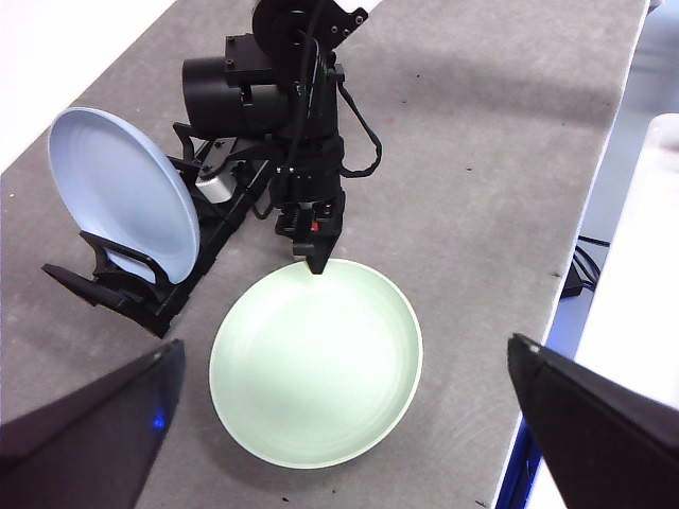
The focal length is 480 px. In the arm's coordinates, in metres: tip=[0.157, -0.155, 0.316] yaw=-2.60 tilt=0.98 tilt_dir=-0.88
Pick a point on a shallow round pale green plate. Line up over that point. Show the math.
Shallow round pale green plate: pixel (316, 360)
Where the gripper would land: below the picture
Gap right in the picture ≈ -0.098 m
Gap up in the picture ≈ 0.128 m
Picture right, in the arm's axes = (cos(yaw), sin(yaw)) = (cos(-2.60), sin(-2.60)) = (-0.857, -0.516)
Picture up, in the arm's axes = (-sin(yaw), cos(yaw)) = (0.516, -0.857)
Move = gap right × picture right + gap up × picture up = -0.098 × (-0.857, -0.516) + 0.128 × (0.516, -0.857) = (0.150, -0.059) m
New position = tip + move = (0.157, -0.155) + (0.150, -0.059) = (0.307, -0.214) m
Length of the move = √(0.150² + (-0.059)²) = 0.161 m
Lined up before the move (within 0.02 m)? 0.161 ≥ 0.02, so no
